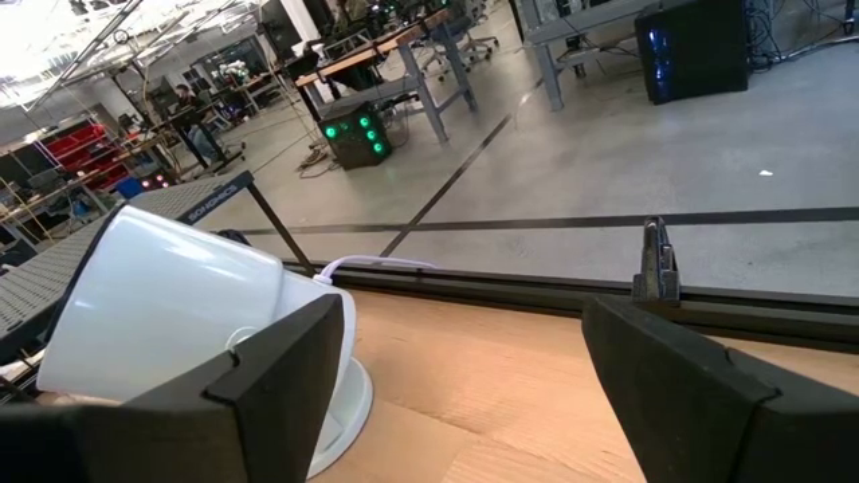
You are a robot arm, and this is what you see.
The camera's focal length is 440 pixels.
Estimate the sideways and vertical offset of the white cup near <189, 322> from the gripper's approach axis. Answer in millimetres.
Move the gripper 132 millimetres to the left and 63 millimetres down.
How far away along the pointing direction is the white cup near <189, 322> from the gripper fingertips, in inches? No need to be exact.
4 inches more.
